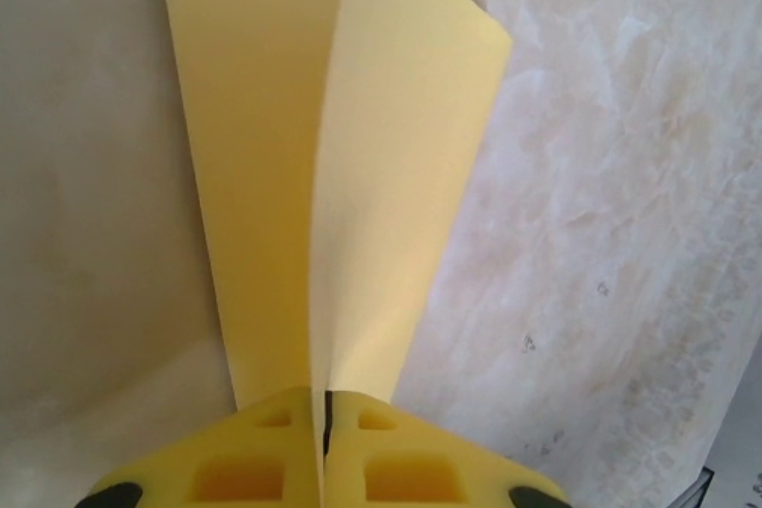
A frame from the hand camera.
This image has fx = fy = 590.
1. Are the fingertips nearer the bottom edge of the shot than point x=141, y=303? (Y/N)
Y.
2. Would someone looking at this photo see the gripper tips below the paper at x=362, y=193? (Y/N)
Y.
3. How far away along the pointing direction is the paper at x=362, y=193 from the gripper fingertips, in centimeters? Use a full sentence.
Moving straight along its axis, the tool tip reaches the level of the paper at x=362, y=193 after 3.9 cm.
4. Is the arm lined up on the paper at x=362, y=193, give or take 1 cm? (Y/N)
N.
